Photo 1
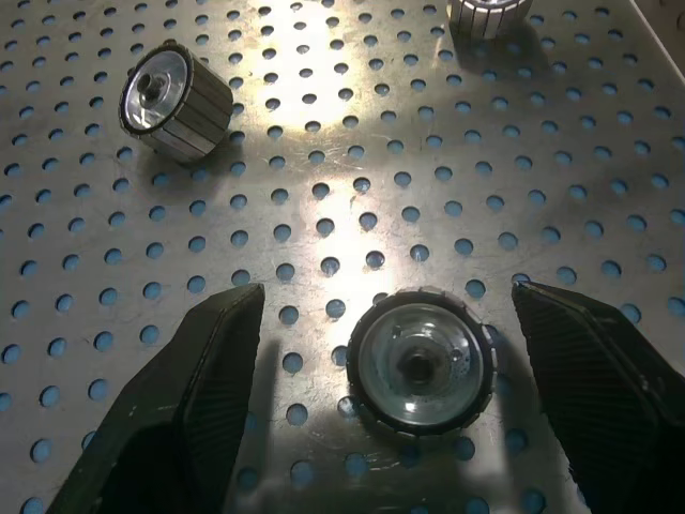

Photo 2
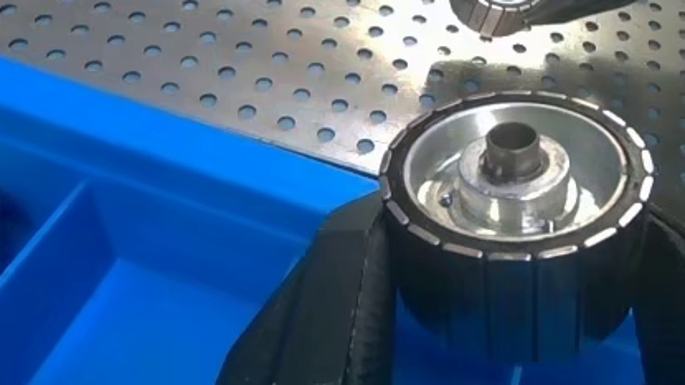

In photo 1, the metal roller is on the left.
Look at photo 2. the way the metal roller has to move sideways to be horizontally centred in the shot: left.
